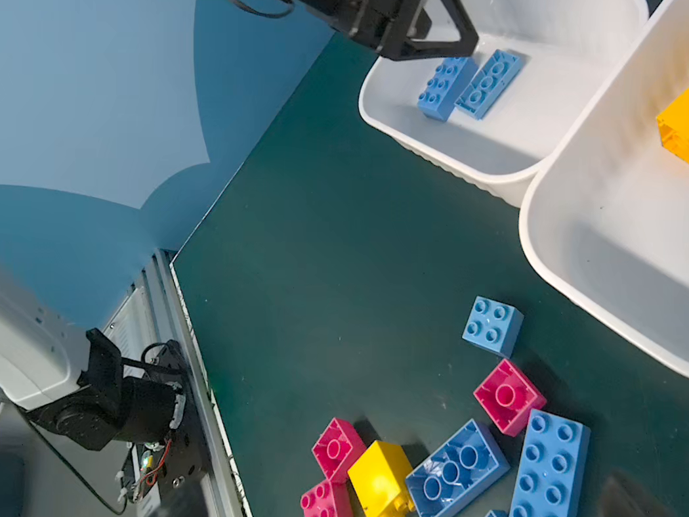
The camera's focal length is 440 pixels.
Query: Would it be wrong to deny that the pink brick seen at <506, 395> is to the right of the pink lego seen at <340, 447>, from the camera's perspective?
[A] no
[B] yes
Result: B
Query: To give the pink lego seen at <340, 447> more sideways clearance from the pink brick seen at <506, 395>, which way should the pink lego seen at <340, 447> be slid in the image, left or right?
[A] right
[B] left
Result: B
